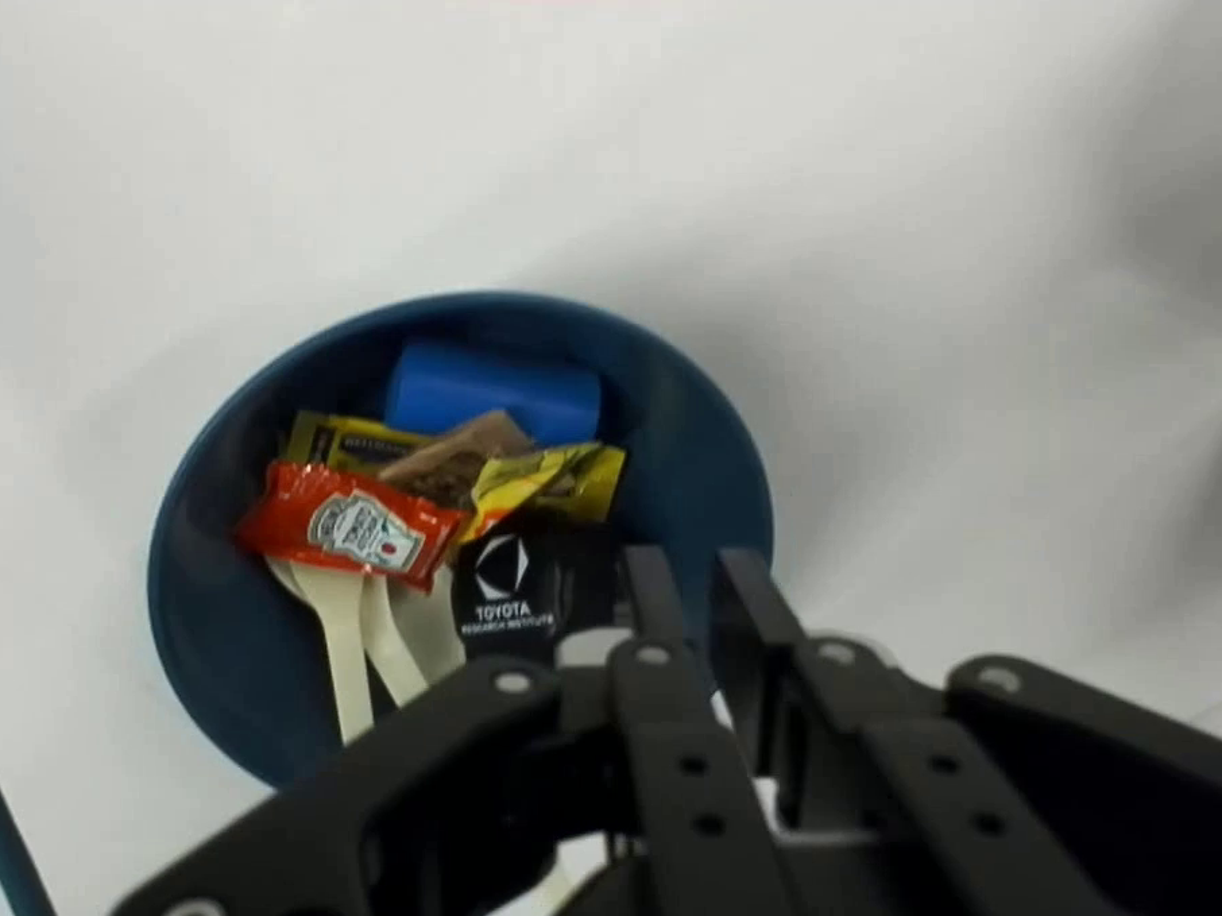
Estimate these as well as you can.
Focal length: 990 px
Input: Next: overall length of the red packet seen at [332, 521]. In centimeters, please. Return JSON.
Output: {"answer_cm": 5.6}
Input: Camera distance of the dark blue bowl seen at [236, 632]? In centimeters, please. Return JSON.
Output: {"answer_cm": 29.4}
